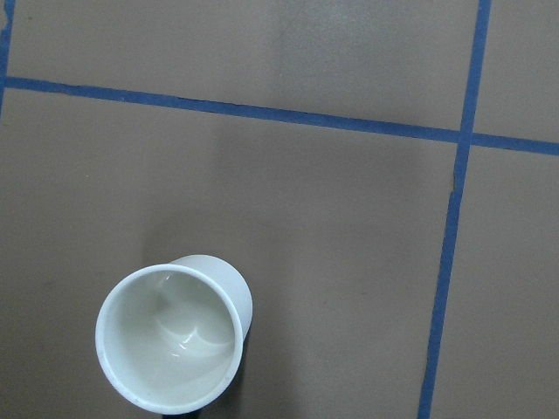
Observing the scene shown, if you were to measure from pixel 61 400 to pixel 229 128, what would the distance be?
28.1cm

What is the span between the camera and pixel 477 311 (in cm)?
33.3

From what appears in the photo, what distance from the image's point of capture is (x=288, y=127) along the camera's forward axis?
0.339 m

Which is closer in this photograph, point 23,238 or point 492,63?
point 492,63

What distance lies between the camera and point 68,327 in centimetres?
35.3

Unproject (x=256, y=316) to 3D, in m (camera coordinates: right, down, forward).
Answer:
(-0.021, 0.092, 0.344)

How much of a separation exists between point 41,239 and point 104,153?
0.095m

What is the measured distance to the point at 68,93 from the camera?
350 millimetres

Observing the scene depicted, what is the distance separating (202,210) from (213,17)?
16.4cm

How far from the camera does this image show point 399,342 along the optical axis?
33.7cm

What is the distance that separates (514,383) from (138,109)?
39.0 centimetres

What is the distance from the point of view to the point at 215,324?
339 mm

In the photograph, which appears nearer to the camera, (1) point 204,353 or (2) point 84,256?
(1) point 204,353

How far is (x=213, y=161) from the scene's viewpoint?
344 mm

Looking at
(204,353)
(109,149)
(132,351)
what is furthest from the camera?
(109,149)

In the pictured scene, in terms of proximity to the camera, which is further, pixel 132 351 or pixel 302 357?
pixel 302 357

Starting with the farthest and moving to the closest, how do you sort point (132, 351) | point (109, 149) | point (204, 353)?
point (109, 149) → point (204, 353) → point (132, 351)

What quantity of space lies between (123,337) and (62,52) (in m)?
0.247

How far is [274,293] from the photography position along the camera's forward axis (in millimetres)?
343

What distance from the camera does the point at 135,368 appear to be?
288 mm

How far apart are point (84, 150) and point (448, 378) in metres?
0.364

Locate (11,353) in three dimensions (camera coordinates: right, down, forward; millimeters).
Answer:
(-239, 129, 357)

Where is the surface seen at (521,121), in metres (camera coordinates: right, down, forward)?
(0.196, -0.070, 0.328)
